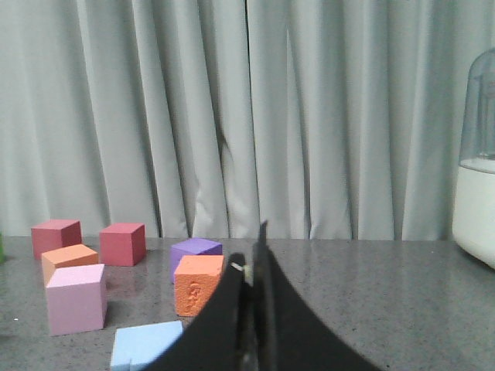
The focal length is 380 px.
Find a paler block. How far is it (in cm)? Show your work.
Pixel: (76, 289)
Endpoints: (73, 267), (80, 331)
Size in pixels = sqrt((80 - 73)^2 + (331 - 267)^2) = 64 px
True size ≈ 8.0 cm
Distance from the camera = focal length * true size / size in pixels = 380 * 8.0 / 64 = 47.5 cm
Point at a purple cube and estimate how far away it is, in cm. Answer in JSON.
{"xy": [193, 246], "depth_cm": 58.4}
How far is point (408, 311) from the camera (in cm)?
50.4
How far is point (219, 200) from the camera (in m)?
0.810
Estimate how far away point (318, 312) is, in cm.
50.3
